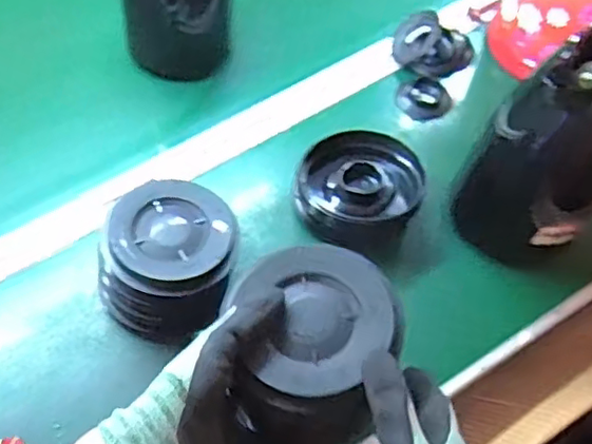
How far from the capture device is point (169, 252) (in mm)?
546

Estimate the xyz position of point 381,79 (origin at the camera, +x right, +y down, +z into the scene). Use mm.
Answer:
(93, -161, 809)

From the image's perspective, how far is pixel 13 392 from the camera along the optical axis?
1.747ft

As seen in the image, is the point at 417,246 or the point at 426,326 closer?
the point at 426,326

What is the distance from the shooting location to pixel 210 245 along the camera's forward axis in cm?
55.5

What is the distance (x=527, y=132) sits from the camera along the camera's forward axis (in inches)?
23.77

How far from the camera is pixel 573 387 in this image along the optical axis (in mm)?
654

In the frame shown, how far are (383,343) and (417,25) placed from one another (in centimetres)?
51.0

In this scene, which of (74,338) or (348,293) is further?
(74,338)

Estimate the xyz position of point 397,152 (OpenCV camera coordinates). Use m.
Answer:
(0.093, -0.063, 0.660)

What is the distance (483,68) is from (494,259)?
0.29 metres

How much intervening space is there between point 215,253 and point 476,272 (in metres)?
0.27

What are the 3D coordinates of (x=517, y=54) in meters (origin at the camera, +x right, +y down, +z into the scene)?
(0.242, -0.182, 0.808)

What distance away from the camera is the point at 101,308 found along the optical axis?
591 millimetres

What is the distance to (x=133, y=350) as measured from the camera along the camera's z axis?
575mm

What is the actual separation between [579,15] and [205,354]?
0.58 m

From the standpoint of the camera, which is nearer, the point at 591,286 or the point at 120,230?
the point at 120,230

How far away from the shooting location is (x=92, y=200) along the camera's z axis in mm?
653

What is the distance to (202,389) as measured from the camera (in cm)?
37.7

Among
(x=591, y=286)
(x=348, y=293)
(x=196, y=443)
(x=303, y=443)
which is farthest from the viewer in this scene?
(x=591, y=286)

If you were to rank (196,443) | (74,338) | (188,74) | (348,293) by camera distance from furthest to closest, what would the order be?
1. (188,74)
2. (74,338)
3. (348,293)
4. (196,443)

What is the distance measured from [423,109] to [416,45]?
0.09m

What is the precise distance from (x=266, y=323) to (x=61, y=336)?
0.25 meters
